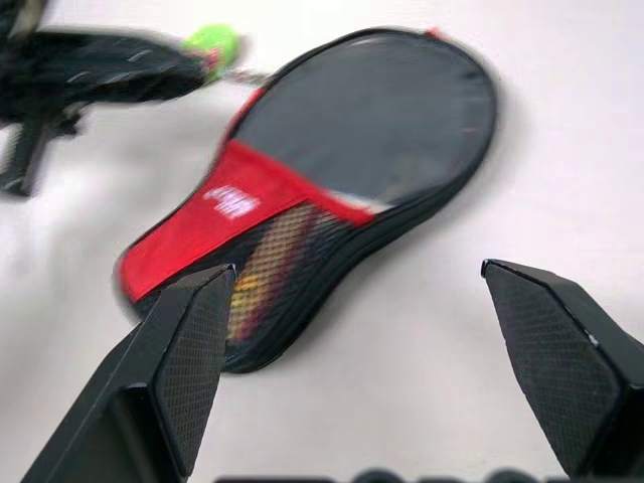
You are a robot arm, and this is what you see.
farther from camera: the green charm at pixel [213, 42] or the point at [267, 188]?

The green charm at pixel [213, 42]

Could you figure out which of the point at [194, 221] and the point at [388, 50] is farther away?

The point at [388, 50]

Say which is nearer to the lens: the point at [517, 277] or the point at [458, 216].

The point at [517, 277]

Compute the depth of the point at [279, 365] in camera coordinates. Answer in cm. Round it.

20 cm

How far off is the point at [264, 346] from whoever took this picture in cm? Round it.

20 cm

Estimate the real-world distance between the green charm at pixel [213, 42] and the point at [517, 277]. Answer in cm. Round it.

32 cm

